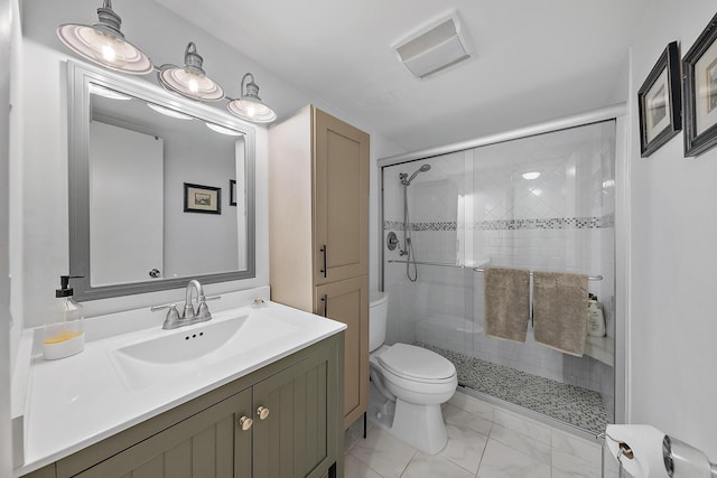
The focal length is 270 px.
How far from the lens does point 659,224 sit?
98cm

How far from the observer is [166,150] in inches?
45.5

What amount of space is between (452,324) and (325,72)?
2.22 m

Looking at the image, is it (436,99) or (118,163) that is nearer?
(118,163)

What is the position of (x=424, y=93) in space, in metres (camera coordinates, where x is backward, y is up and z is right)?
(-1.78, 0.97, 0.44)

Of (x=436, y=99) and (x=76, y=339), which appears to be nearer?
(x=76, y=339)

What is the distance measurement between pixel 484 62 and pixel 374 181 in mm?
1141

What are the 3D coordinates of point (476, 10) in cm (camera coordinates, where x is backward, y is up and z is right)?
(-113, 97, 50)

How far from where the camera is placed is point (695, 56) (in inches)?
27.6

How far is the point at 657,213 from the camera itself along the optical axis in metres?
1.00

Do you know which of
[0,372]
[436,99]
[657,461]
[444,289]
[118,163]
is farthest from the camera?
[444,289]

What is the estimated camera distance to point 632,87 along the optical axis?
4.18ft

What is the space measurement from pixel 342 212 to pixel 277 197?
37 centimetres

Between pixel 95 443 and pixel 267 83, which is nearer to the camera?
pixel 95 443

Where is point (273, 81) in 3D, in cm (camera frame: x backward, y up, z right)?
(-156, 93, -50)

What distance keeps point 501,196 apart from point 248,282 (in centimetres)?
201

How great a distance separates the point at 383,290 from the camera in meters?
2.35

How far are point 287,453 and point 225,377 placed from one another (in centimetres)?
43

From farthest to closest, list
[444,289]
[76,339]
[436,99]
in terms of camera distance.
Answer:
1. [444,289]
2. [436,99]
3. [76,339]

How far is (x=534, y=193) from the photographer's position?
2084 mm

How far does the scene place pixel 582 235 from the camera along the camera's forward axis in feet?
6.23

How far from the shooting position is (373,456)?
1.49 m

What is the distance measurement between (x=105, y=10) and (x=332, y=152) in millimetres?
883
